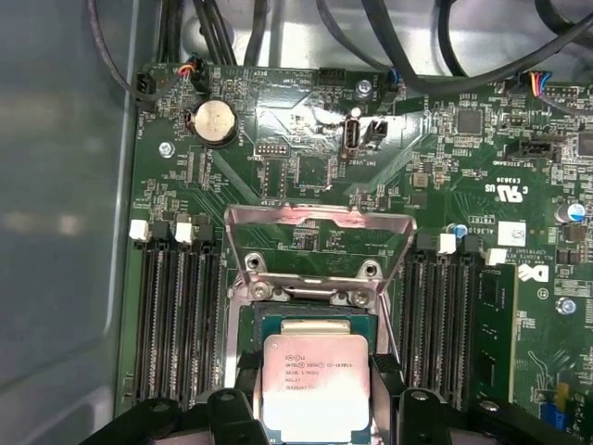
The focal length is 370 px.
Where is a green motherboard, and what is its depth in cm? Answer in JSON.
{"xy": [488, 167], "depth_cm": 17.7}
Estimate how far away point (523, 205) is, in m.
0.176
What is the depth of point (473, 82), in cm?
17.0
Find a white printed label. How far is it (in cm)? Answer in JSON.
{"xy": [511, 232], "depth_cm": 17.5}
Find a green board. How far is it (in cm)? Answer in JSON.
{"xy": [443, 169], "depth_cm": 17.8}
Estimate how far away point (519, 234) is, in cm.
17.5
